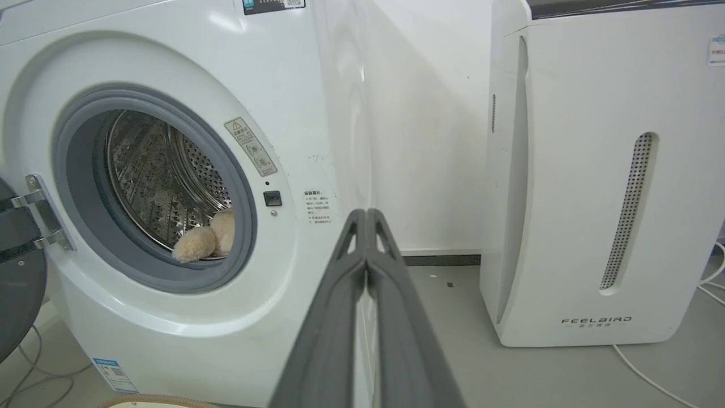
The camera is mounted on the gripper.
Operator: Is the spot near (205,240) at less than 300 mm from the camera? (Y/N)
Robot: N
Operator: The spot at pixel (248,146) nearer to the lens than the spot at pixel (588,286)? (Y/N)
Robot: Y
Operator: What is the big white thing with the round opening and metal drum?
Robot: A front-loading washing machine
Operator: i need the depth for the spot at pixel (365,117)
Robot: about 696 mm
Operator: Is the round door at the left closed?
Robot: No, it's open
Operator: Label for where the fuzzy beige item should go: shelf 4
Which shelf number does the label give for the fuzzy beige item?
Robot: Shelf 4
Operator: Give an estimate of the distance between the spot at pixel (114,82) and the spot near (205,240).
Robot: about 305 mm
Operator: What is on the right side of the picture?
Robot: It is a boxy white appliance with a narrow perforated slot on its front, possibly an air purifier.
